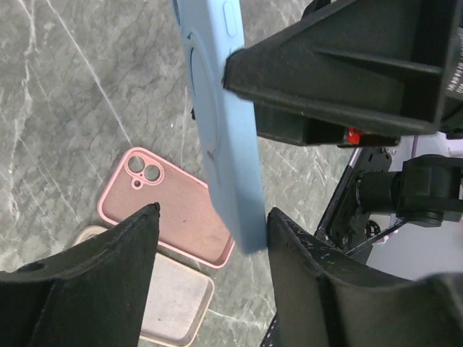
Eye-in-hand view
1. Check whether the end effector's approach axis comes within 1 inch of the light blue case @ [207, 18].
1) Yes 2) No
2)
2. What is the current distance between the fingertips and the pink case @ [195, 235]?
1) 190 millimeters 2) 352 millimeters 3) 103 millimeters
1)
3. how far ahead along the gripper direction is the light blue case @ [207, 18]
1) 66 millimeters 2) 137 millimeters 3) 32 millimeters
3)
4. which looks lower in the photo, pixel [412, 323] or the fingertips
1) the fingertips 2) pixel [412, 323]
2)
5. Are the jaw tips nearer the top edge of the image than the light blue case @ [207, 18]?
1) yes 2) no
2)
